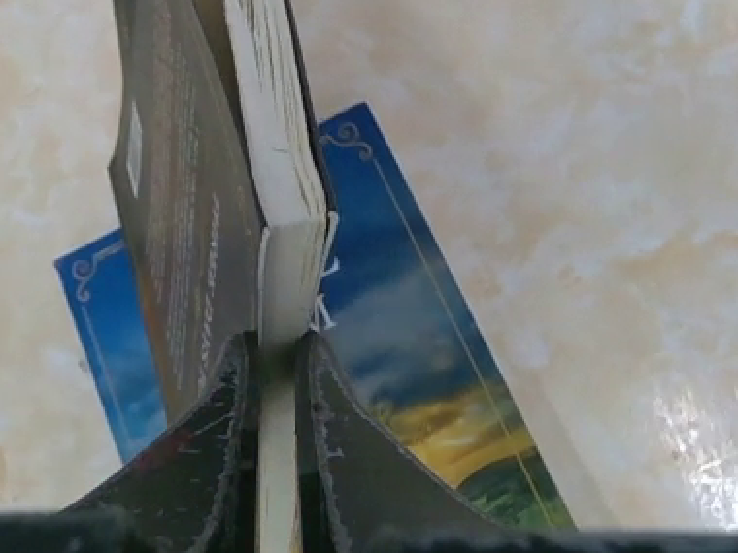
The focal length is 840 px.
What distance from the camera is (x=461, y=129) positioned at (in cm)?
33.3

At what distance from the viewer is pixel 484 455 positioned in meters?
0.299

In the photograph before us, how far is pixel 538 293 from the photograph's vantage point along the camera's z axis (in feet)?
1.038

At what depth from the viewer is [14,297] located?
35.3cm

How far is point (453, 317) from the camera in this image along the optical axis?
31.1 cm

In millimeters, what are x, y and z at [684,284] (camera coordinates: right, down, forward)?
(112, 2, 308)

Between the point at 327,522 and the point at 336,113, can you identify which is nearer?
the point at 327,522

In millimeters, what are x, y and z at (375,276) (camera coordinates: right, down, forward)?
(2, 0, 318)

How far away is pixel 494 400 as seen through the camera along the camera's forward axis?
30.3cm

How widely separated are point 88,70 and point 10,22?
0.052 m

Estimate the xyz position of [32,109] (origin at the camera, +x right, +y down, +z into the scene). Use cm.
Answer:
(-15.4, -7.6, 36.9)

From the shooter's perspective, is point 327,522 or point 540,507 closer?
point 327,522

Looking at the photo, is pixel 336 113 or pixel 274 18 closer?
pixel 274 18

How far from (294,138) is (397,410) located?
185 millimetres

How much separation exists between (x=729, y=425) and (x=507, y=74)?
0.152 meters

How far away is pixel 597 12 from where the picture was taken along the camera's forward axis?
33.3 cm

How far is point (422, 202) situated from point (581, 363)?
0.084 meters

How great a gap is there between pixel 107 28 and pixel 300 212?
0.282m

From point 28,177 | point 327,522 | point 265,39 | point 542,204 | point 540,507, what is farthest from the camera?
point 28,177

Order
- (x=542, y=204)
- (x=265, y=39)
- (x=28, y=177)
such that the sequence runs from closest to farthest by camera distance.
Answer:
(x=265, y=39), (x=542, y=204), (x=28, y=177)

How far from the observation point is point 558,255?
1.043 feet

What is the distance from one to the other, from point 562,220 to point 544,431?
0.256 ft

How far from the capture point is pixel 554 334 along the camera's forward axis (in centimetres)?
31.3
